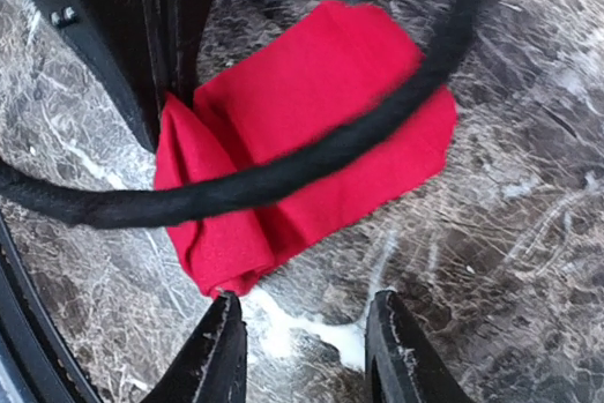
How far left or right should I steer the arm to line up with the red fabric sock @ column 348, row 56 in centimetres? 1.5 to the right
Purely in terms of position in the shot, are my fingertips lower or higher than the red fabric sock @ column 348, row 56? lower
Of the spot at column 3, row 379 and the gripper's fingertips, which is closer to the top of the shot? the gripper's fingertips
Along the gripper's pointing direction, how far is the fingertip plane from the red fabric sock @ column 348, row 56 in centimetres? 9.7
